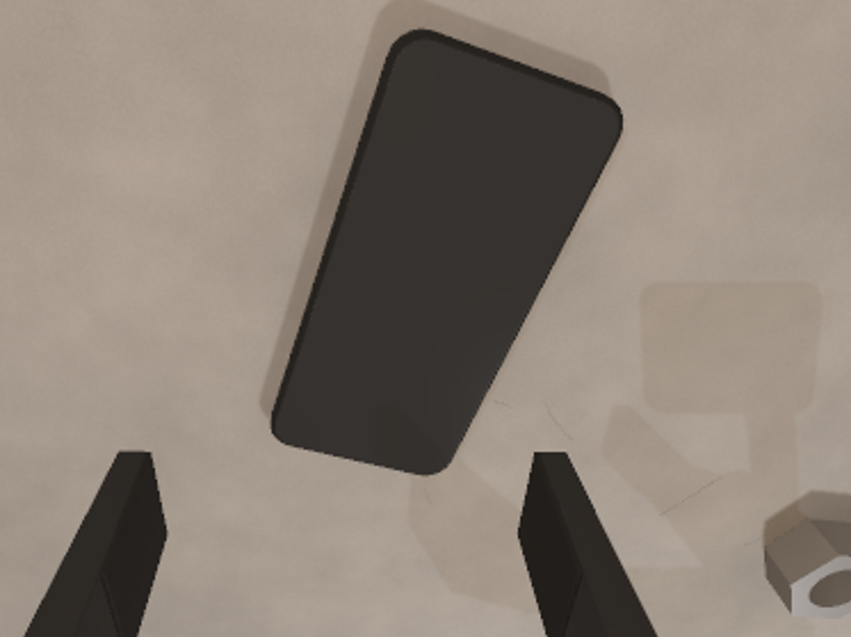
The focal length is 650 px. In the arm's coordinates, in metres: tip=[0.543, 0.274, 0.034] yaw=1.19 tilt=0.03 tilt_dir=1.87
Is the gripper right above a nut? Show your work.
Nut: pixel (817, 558)
Where the gripper would land: (338, 285)
Gap right in the picture ≈ 0.198 m
Gap up in the picture ≈ -0.122 m
Picture right, in the arm's axes = (cos(yaw), sin(yaw)) = (cos(1.19), sin(1.19)) = (0.372, 0.928)
Picture up, in the arm's axes = (-sin(yaw), cos(yaw)) = (-0.928, 0.372)
Move = gap right × picture right + gap up × picture up = 0.198 × (0.372, 0.928) + (-0.122) × (-0.928, 0.372) = (0.187, 0.138) m
New position = tip + move = (0.543, 0.274) + (0.187, 0.138) = (0.730, 0.412) m
Distance to move = √(0.187² + 0.138²) = 0.232 m
Lined up (within 0.02 m)? 0.232 ≥ 0.02, so no
